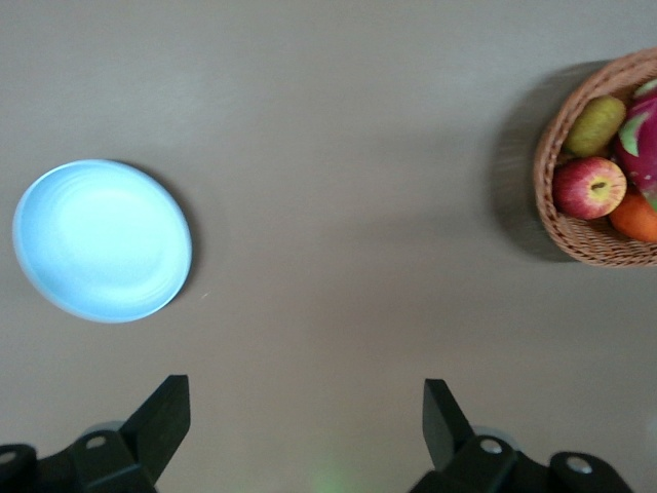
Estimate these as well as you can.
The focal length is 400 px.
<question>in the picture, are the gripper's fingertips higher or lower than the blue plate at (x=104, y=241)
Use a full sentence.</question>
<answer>In the picture, the gripper's fingertips appear lower than the blue plate at (x=104, y=241).</answer>
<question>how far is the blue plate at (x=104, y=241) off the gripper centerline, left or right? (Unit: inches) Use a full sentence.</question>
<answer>Lining my fingers up with the blue plate at (x=104, y=241) takes a sideways move of 10.5 inches to the left.</answer>
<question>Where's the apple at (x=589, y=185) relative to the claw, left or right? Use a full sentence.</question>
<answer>Measured against the claw, the apple at (x=589, y=185) lies right.</answer>
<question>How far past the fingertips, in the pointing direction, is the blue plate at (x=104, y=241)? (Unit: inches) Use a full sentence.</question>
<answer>The gripper's remaining advance to be level with the blue plate at (x=104, y=241) is 12.7 inches.</answer>
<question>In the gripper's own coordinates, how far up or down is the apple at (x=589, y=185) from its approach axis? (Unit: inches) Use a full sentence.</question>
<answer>The TCP, moving up or down in the tool frame to center on the apple at (x=589, y=185), needs to go 4.3 inches up.</answer>
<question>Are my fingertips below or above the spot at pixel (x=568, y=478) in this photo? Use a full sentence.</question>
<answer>The fingertips appear above the spot at pixel (x=568, y=478) in the photo.</answer>
